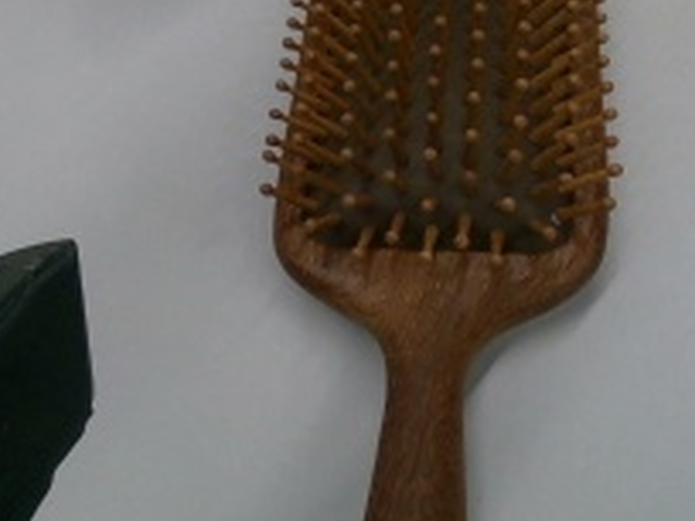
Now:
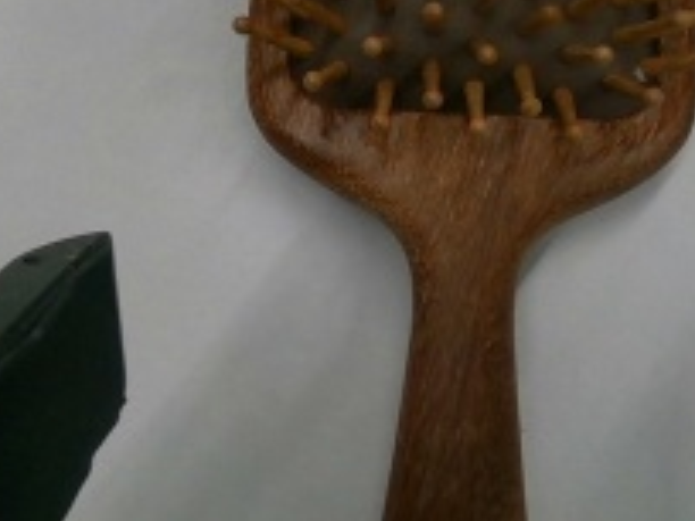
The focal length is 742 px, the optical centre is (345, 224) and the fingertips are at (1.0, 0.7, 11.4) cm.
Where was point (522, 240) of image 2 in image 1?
[468, 342]
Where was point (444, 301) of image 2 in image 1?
[406, 386]
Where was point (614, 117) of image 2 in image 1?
[537, 251]
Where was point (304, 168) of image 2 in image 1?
[311, 291]
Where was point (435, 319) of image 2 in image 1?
[400, 400]
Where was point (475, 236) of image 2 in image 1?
[431, 338]
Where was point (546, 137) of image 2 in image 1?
[486, 266]
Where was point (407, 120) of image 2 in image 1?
[384, 255]
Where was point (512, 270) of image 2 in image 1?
[461, 366]
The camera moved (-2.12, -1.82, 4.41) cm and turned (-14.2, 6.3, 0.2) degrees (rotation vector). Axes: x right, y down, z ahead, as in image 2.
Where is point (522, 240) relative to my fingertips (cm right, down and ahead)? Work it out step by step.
Match in image 1: (468, 342)
Lens distortion: small
Corrected for the turn = (468, 342) rotated by (14.2, -6.3, -0.2) degrees = (384, 156)
Parallax in x = 384 - 522 = -138 px
Pixels from centre = 384 - 345 = 39 px
Depth = (focal length * move right - pixels from centre * move ahead) / parallax = (742 * (-2.12) - 39 * 4.41) / (-138) = (-1573.04 - 171.99) / (-138) = -1745.03 / (-138) = 12.6 cm
Right of the camera = (x - centre x) * depth / focal length = (522 - 345) * 12.6 / 742 = 3.0 cm
Down from the camera = (y - centre y) * depth / focal length = (240 - 224) * 12.6 / 742 = 0.3 cm
Offset = (right, down, depth) - fingertips = (3.0, 0.3, 12.6) - (1.0, 0.7, 11.4) = (2.0, -0.4, 1.2) cm
Would the fingertips close on that exact spot? maybe
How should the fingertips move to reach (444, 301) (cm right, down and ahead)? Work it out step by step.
Match in image 1: (406, 386)
Lens distortion: small
Corrected for the turn = (406, 386) rotated by (14.2, -6.3, -0.2) degrees = (324, 199)
Parallax in x = 324 - 444 = -120 px
Pixels from centre = 324 - 345 = -21 px
Depth = (focal length * move right - pixels from centre * move ahead) / parallax = (742 * (-2.12) - (-21) * 4.41) / (-120) = (-1573.04 - (-92.61)) / (-120) = -1480.43 / (-120) = 12.3 cm
Right of the camera = (x - centre x) * depth / focal length = (444 - 345) * 12.3 / 742 = 1.6 cm
Down from the camera = (y - centre y) * depth / focal length = (301 - 224) * 12.3 / 742 = 1.3 cm
Offset = (right, down, depth) - fingertips = (1.6, 1.3, 12.3) - (1.0, 0.7, 11.4) = (0.6, 0.6, 0.9) cm
Would the fingertips close on that exact spot? maybe
